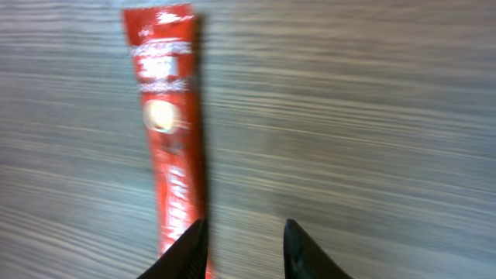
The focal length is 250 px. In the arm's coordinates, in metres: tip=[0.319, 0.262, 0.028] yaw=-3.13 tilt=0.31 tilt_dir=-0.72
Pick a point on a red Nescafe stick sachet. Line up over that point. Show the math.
Red Nescafe stick sachet: pixel (159, 25)
Where the gripper would land: (263, 187)
Error right in the picture ≈ -0.049 m
Error up in the picture ≈ 0.081 m
Picture right, in the arm's axes = (cos(yaw), sin(yaw)) = (cos(-3.13), sin(-3.13)) = (-1.000, -0.012)
Picture up, in the arm's axes = (-sin(yaw), cos(yaw)) = (0.012, -1.000)
Move = error right · picture right + error up · picture up = -0.049 · (-1.000, -0.012) + 0.081 · (0.012, -1.000) = (0.050, -0.080) m
Goal = tip + move = (0.319, 0.262) + (0.050, -0.080) = (0.369, 0.182) m
Length of the move = √(0.050² + (-0.080)²) = 0.094 m
Lined up before moving (within 0.02 m)? 0.094 ≥ 0.02, so no
